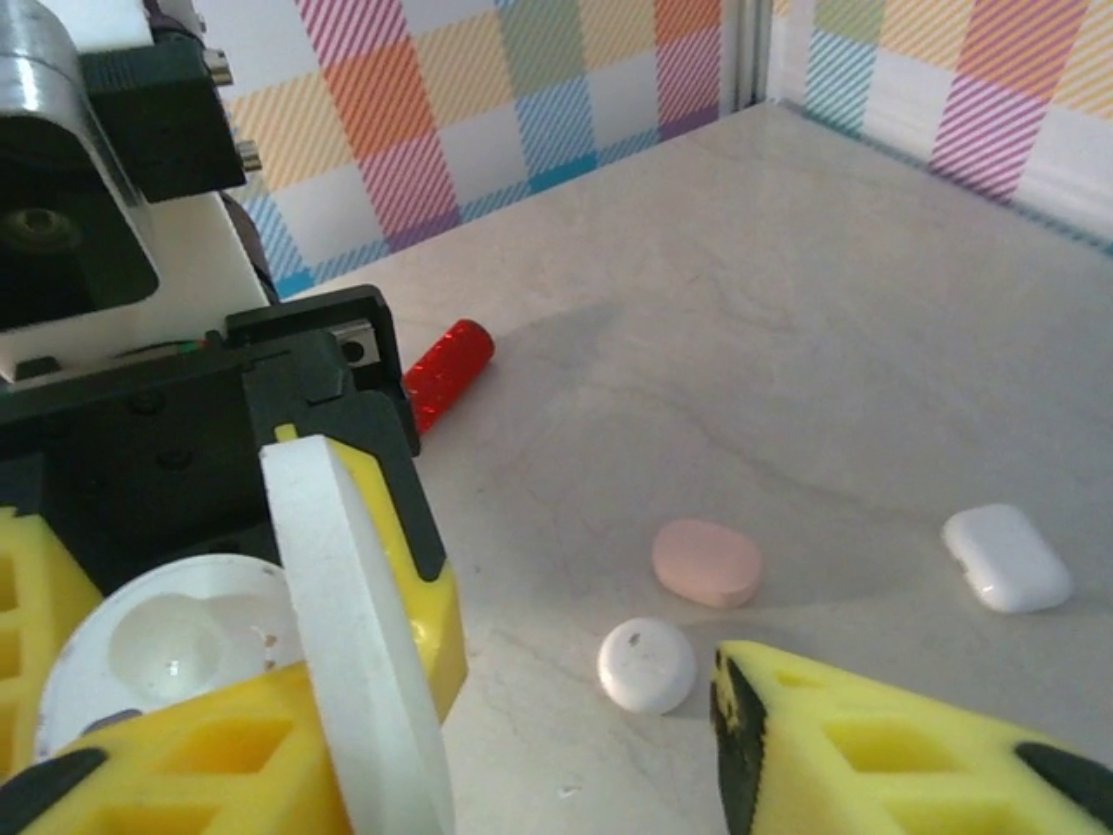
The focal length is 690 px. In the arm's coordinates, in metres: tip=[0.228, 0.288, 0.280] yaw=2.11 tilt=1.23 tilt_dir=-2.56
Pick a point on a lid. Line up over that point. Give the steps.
Lid: at (357, 646)
Spot straight below the gripper: below the picture
Gap right in the picture ≈ -0.018 m
Gap up in the picture ≈ -0.008 m (measured in the arm's xy plane; from this camera angle, the point appears above the landing spot)
Picture right, in the arm's axes = (cos(yaw), sin(yaw)) = (cos(2.11), sin(2.11)) = (-0.513, 0.858)
Picture up, in the arm's axes = (-sin(yaw), cos(yaw)) = (-0.858, -0.513)
Move = gap right × picture right + gap up × picture up = -0.018 × (-0.513, 0.858) + (-0.008) × (-0.858, -0.513) = (0.016, -0.011) m
Goal = tip + move = (0.228, 0.288) + (0.016, -0.011) = (0.244, 0.277) m
Distance to move = √(0.016² + (-0.011)²) = 0.019 m
Lined up before moving (within 0.02 m)? 0.019 < 0.02, so yes
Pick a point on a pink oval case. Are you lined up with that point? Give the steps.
Pink oval case: at (708, 561)
Spot straight below the gripper: below the picture
Gap right in the picture ≈ 0.055 m
Gap up in the picture ≈ 0.165 m
Picture right, in the arm's axes = (cos(yaw), sin(yaw)) = (cos(2.11), sin(2.11)) = (-0.513, 0.858)
Picture up, in the arm's axes = (-sin(yaw), cos(yaw)) = (-0.858, -0.513)
Move = gap right × picture right + gap up × picture up = 0.055 × (-0.513, 0.858) + 0.165 × (-0.858, -0.513) = (-0.170, -0.037) m
Goal = tip + move = (0.228, 0.288) + (-0.170, -0.037) = (0.058, 0.251) m
Distance to move = √((-0.170)² + (-0.037)²) = 0.174 m
Lined up (within 0.02 m)? 0.174 ≥ 0.02, so no
